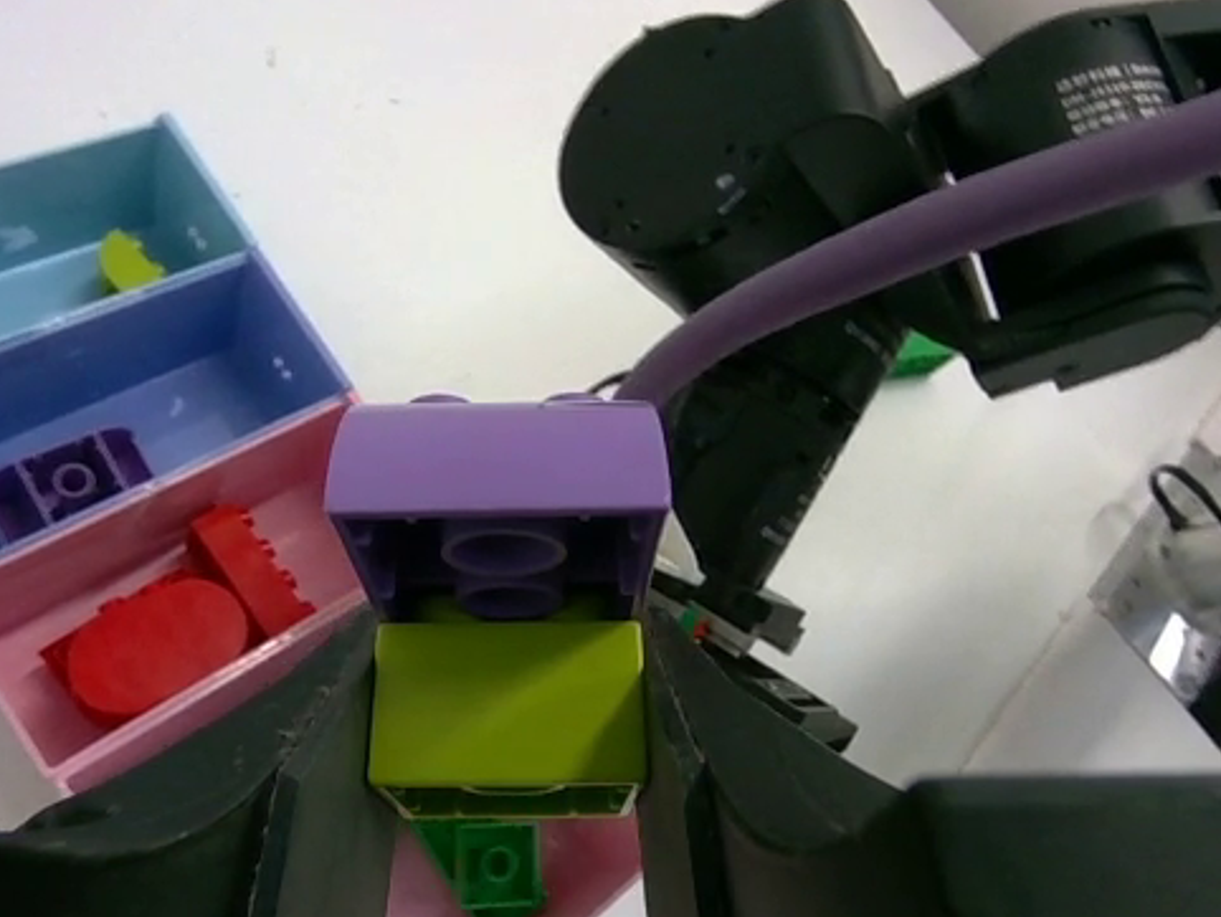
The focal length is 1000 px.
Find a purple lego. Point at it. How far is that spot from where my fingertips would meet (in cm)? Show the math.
Where the fingertips would meet: at (516, 629), depth ≈ 14.9 cm
Purple lego: at (510, 510), depth ≈ 9.2 cm
Ahead = object depth − fingertip depth = 9.2 − 14.9 = -5.7 cm
Right of the fingertips ≈ 0.2 cm
Down from the fingertips ≈ -1.8 cm
Straight-line distance = √(ahead² + right² + down²) = √((-5.7)² + 0.2² + (-1.8)²) = 6.0 cm
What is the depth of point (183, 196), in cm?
43.9
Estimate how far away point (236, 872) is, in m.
0.069
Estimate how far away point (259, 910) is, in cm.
7.4
